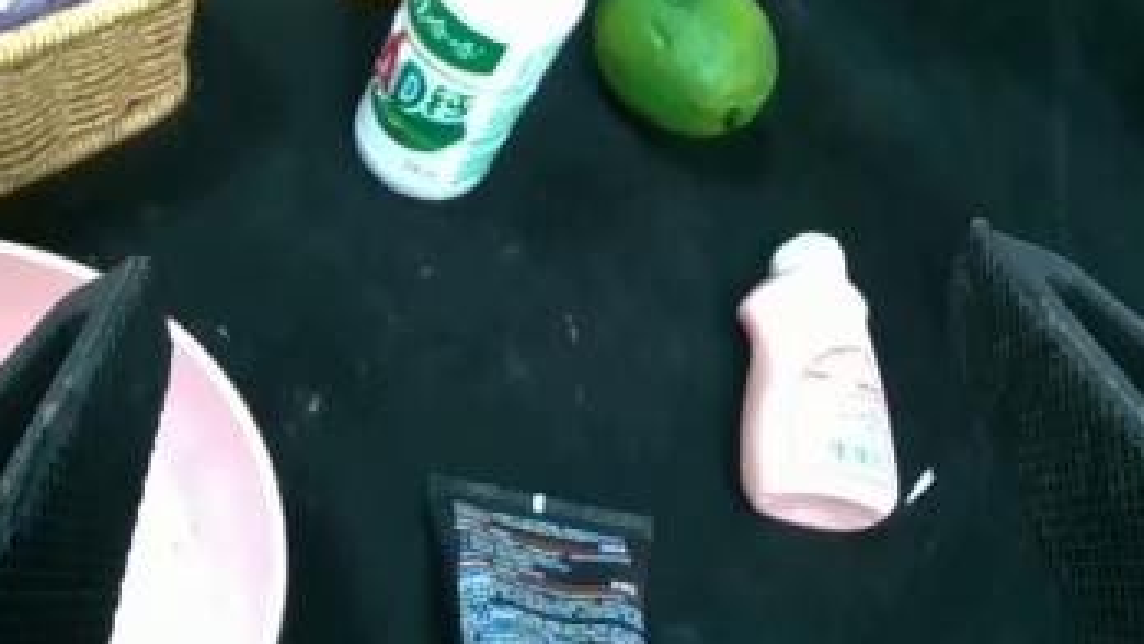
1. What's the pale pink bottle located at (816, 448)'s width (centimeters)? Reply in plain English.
The span of the pale pink bottle located at (816, 448) from edge to edge is 4.6 centimeters.
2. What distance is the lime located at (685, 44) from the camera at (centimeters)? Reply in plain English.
From where the picture was taken, the lime located at (685, 44) is about 40.2 centimeters away.
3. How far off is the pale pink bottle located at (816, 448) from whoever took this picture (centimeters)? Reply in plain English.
The estimated depth of the pale pink bottle located at (816, 448) from the camera is 35.4 centimeters.
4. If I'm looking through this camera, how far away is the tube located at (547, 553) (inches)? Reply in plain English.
The tube located at (547, 553) is at a depth of 12.6 inches.
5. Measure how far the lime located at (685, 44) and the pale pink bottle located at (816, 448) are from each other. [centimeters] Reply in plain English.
A straight line from the lime located at (685, 44) to the pale pink bottle located at (816, 448) would be 15.8 centimeters long.
